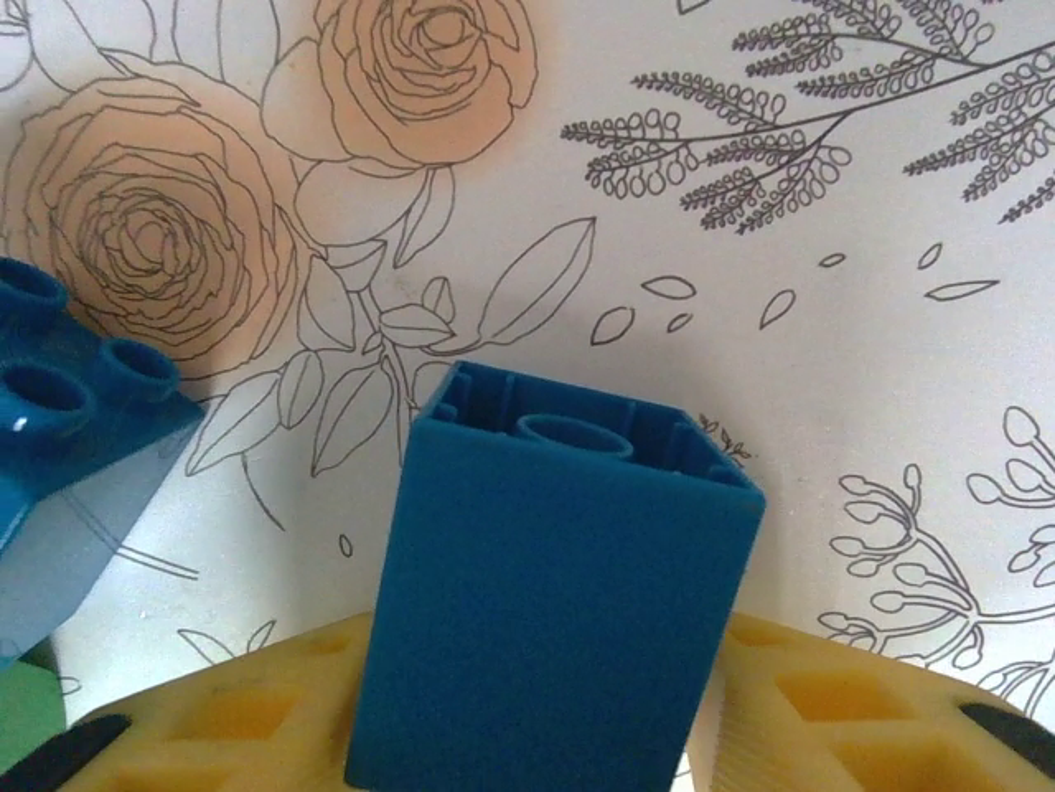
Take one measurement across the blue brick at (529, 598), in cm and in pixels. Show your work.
Real size ~ 3.2 cm
Edges: (383, 568), (720, 639)
Size in the image = sqrt((720 - 383)**2 + (639 - 568)**2) = 344 px
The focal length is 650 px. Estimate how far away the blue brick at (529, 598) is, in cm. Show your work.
Depth = focal length * real size / size in the image = 650 * 3.2 / 344 = 6.0 cm
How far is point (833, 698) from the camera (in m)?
0.072
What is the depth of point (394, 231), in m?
0.081
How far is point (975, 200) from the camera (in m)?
0.080
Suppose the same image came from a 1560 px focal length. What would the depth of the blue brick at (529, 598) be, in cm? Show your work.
Depth = focal length * real size / size in the image = 1560 * 3.2 / 344 = 14.5 cm
